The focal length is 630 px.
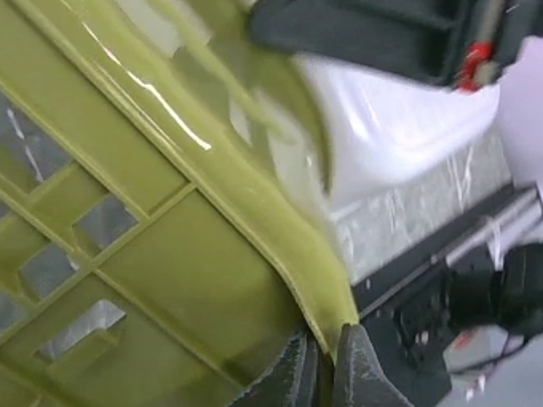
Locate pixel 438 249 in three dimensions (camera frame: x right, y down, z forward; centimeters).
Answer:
(18.6, 5.1, 67.9)

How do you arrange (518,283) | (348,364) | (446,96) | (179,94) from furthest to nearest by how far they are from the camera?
1. (518,283)
2. (446,96)
3. (179,94)
4. (348,364)

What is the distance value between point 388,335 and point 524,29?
0.40 m

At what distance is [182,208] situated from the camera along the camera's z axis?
136mm

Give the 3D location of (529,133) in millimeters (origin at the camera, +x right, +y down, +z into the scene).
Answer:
(356, -99, 837)

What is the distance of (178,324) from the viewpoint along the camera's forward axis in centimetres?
14.1

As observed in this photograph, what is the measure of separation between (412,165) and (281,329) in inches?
11.63

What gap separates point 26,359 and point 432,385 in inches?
21.28

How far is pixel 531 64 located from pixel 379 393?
2.658 ft

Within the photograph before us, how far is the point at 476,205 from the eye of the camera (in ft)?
2.46

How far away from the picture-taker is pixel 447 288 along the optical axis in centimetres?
64.4

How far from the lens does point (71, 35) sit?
0.404ft

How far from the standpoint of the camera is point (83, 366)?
0.476 ft

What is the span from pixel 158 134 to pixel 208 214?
19mm

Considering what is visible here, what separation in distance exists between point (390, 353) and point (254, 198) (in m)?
0.48

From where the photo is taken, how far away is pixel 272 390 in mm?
98

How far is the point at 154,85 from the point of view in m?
0.13

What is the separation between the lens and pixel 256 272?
14.0cm

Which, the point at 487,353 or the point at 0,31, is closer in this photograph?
the point at 0,31

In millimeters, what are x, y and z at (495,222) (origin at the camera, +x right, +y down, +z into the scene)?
(284, 23, 765)

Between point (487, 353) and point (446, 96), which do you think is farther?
point (487, 353)

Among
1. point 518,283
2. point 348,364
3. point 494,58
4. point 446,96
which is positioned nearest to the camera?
point 348,364

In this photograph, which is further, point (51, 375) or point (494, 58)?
point (494, 58)
